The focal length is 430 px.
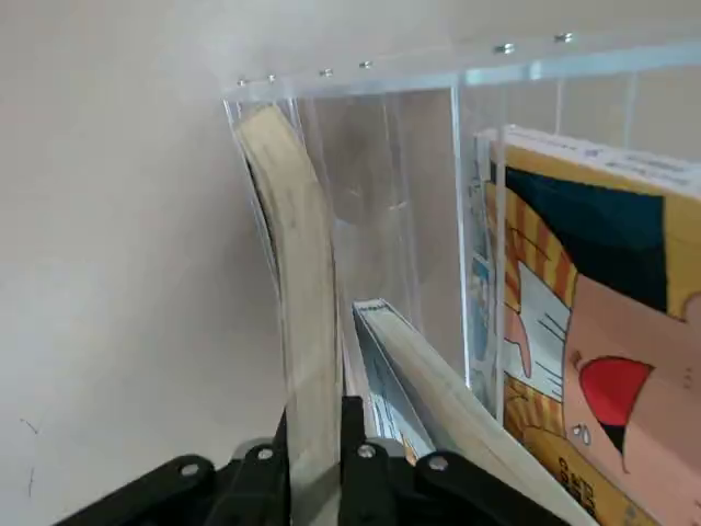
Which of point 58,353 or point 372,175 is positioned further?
point 58,353

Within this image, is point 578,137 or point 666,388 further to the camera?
point 578,137

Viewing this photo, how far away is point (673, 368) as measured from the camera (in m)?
0.094

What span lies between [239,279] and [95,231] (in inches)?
4.45

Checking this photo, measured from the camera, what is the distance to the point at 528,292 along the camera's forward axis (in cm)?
14.3

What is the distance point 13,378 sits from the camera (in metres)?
0.369

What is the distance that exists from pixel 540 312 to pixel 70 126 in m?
0.316

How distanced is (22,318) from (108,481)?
20.1cm

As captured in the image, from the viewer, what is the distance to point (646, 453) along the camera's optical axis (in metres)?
0.109

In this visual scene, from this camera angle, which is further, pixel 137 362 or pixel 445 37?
pixel 137 362

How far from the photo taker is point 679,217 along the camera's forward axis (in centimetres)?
8.3

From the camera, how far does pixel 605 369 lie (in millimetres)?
116

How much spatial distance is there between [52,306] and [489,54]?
0.388 metres

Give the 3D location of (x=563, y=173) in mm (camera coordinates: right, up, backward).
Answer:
(56, 24, -111)

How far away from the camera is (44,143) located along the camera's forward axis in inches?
11.46

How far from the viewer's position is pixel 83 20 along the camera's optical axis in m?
0.264

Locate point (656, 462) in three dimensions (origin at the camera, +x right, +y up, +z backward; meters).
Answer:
(0.077, -0.050, -0.106)

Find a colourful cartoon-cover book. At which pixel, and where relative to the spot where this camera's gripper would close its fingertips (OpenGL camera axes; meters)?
(593, 306), offset (0.074, 0.043, 0.041)
